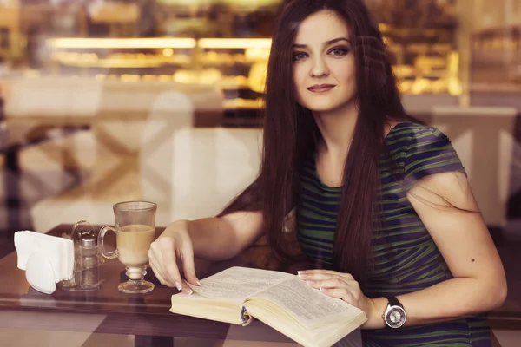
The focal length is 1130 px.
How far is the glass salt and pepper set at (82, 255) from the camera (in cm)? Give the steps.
Endpoints: (85, 220), (79, 291)
Actual size ≈ 11.4 cm
Size in the image = √((85 − 79)² + (291 − 220)²) = 71 px
Distance from the camera = focal length × actual size ÷ size in the image = 1130 × 11.4 ÷ 71 = 181.4 cm
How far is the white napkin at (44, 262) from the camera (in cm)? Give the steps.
Endpoints: (44, 233), (44, 293)
Actual size ≈ 9.4 cm
Size in the image = 293 − 233 = 60 px
Distance from the camera = focal length × actual size ÷ size in the image = 1130 × 9.4 ÷ 60 = 177.0 cm
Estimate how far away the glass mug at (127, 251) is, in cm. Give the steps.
Endpoints: (129, 201), (125, 293)
Actual size ≈ 14.6 cm
Size in the image = √((129 − 125)² + (293 − 201)²) = 92 px
Distance from the camera = focal length × actual size ÷ size in the image = 1130 × 14.6 ÷ 92 = 179.3 cm
